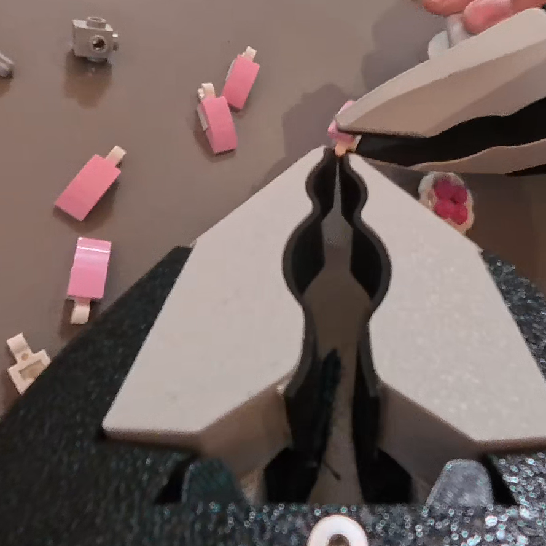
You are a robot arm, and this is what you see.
Looking at this photo, what's the depth of the spot at pixel (178, 309)? Report lengths in inches. Tell me briefly. 3.4 in.
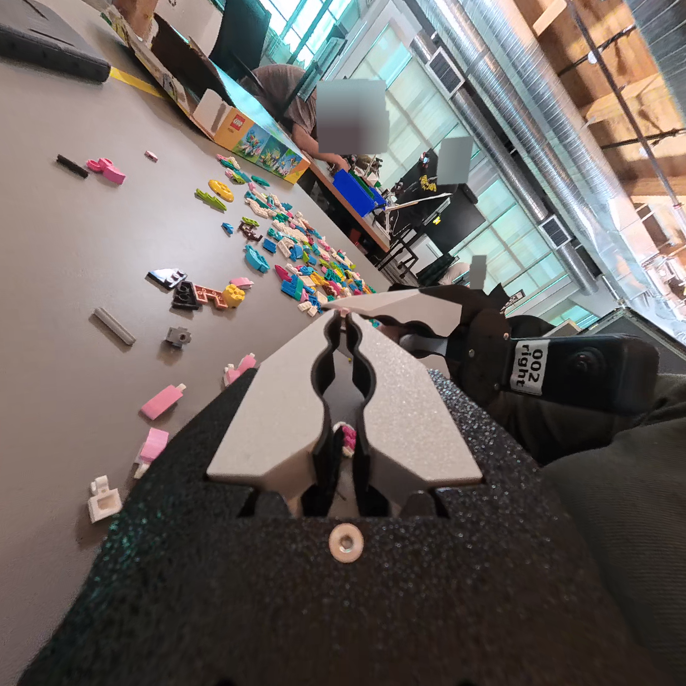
Looking at this photo, what's the depth of the grey table seen at (74, 241)? Report lengths in inches. Tell me briefly. 6.4 in.
